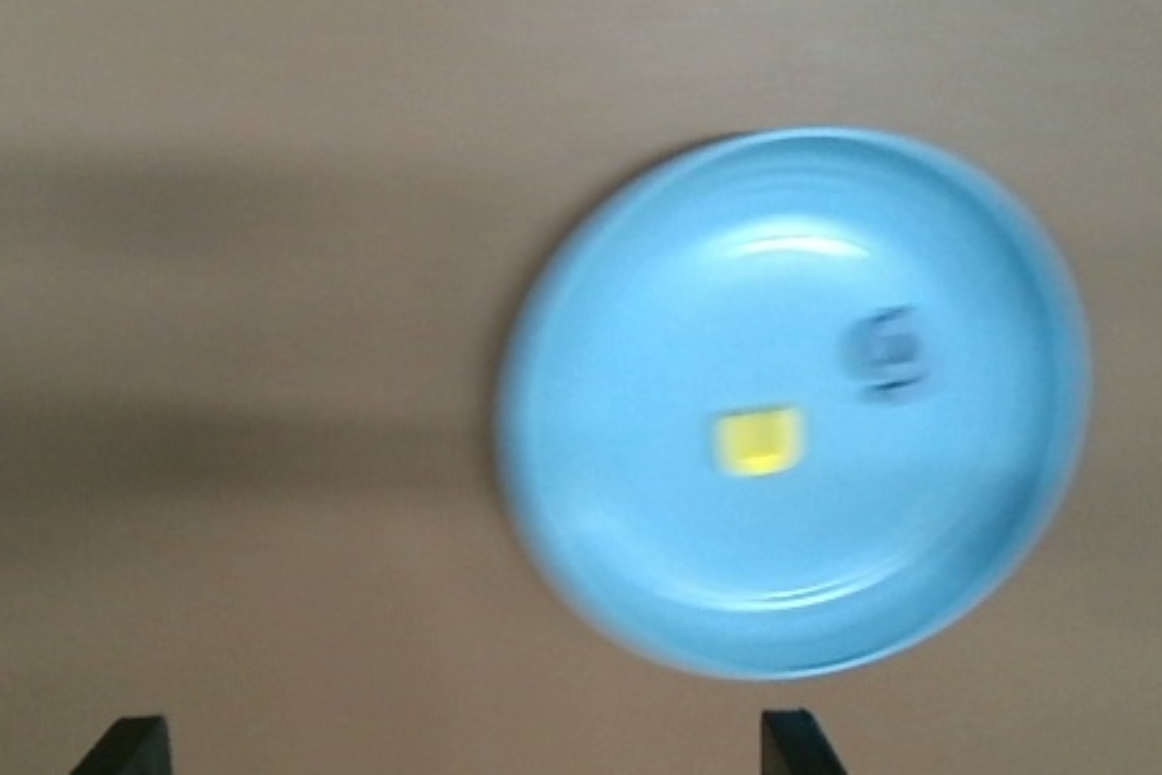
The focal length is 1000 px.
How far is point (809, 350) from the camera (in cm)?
35.1
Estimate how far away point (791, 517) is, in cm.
36.5
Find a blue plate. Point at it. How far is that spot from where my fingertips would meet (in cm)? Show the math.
Where the fingertips would meet: at (469, 727), depth ≈ 16.4 cm
Blue plate: at (791, 424), depth ≈ 35.5 cm
Forward = object depth - fingertip depth = 35.5 - 16.4 = 19.1 cm
Right of the fingertips ≈ 10.2 cm
Down from the fingertips ≈ -3.8 cm
Straight-line distance = sqrt(forward^2 + right^2 + down^2) = sqrt(19.1^2 + 10.2^2 + (-3.8)^2) = 22.0 cm
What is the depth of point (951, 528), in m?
0.365
